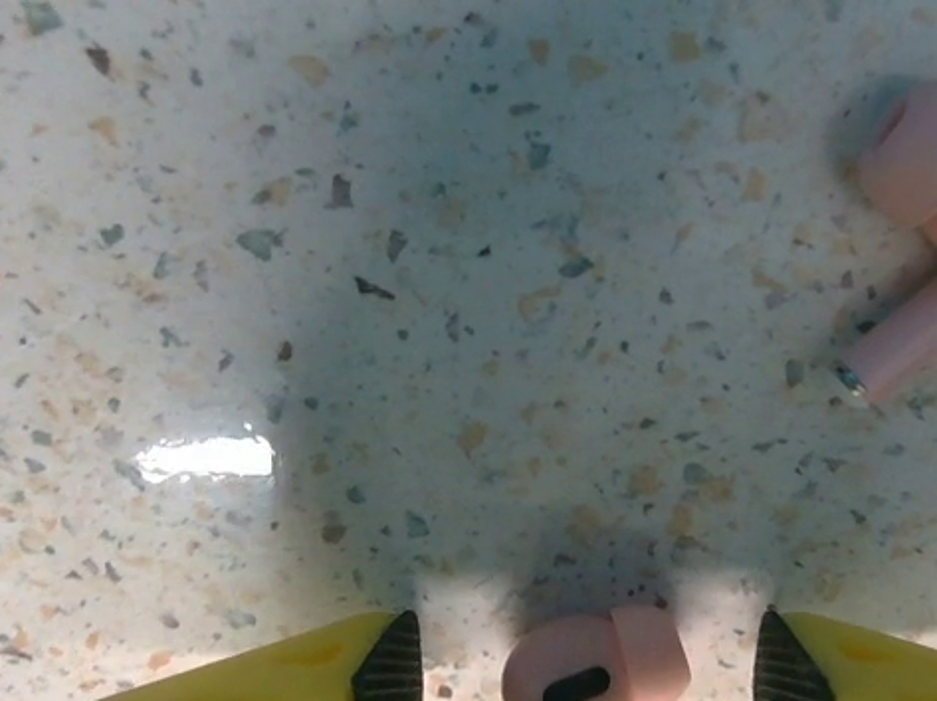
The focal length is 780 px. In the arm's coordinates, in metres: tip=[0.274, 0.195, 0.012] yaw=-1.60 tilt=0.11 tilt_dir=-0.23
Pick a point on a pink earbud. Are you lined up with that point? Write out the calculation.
Pink earbud: pixel (593, 680)
Spot straight below the gripper: (586, 652)
Gap right in the image ≈ 0.001 m
Gap up in the image ≈ 0.001 m
Image right, in the arm's axes = (cos(yaw), sin(yaw)) = (cos(-1.60), sin(-1.60)) = (-0.029, -1.000)
Image up, in the arm's axes = (-sin(yaw), cos(yaw)) = (1.000, -0.029)
Move = gap right * image right + gap up * image up = 0.001 * (-0.029, -1.000) + 0.001 * (1.000, -0.029) = (0.001, -0.001) m
Target = tip + move = (0.274, 0.195) + (0.001, -0.001) = (0.275, 0.194) m
Length of the move = sqrt(0.001^2 + (-0.001)^2) = 0.001 m
Lined up (within 0.02 m)? 0.001 < 0.02, so yes
